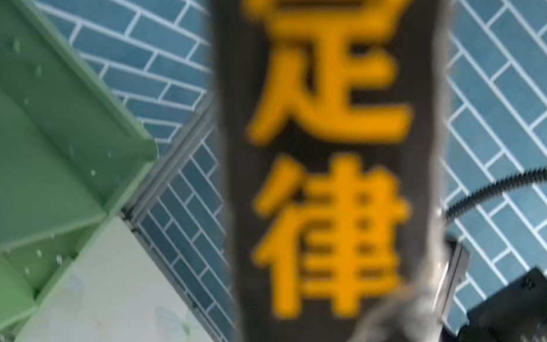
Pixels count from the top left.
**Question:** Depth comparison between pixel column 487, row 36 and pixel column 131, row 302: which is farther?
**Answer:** pixel column 131, row 302

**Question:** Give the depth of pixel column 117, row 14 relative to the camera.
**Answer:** 22.7 inches

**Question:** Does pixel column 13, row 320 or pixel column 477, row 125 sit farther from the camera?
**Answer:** pixel column 477, row 125

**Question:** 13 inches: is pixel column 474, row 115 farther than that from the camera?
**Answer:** yes

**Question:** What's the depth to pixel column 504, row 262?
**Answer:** 23.5 inches

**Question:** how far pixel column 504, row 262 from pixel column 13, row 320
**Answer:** 26.7 inches

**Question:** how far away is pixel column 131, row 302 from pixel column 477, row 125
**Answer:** 25.9 inches

